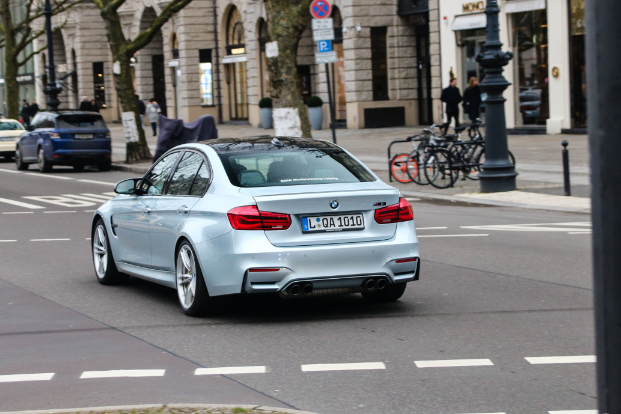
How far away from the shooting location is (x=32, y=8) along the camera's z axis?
241 ft

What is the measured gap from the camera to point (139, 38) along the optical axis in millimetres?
29672

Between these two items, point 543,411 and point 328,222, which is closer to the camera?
point 543,411

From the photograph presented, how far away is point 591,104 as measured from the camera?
3.02 m

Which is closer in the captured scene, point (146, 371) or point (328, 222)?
point (146, 371)

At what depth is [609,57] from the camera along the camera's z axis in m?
2.92

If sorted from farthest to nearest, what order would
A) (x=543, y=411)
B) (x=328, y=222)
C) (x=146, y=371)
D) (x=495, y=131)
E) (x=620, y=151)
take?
(x=495, y=131) > (x=328, y=222) > (x=146, y=371) > (x=543, y=411) > (x=620, y=151)

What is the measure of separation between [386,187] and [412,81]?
3100cm

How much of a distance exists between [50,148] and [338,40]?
14937mm

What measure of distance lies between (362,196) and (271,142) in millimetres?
1273

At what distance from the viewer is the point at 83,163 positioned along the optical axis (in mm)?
28855

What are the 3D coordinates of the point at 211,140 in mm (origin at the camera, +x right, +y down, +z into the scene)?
(-901, -601, 9434)

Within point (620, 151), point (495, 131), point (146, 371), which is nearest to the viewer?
point (620, 151)

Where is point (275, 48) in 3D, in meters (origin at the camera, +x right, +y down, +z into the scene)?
(-0.78, -3.46, 22.72)

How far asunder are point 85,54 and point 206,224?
190ft

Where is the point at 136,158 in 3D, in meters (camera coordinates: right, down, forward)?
(-5.04, -1.41, 29.97)

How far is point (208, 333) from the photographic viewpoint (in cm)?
767

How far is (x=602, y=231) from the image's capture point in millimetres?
2990

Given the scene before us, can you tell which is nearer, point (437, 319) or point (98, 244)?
point (437, 319)

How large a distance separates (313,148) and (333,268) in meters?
1.36

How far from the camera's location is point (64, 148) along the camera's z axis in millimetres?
28250

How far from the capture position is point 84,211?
58.0 ft

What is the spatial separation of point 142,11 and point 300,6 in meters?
34.5
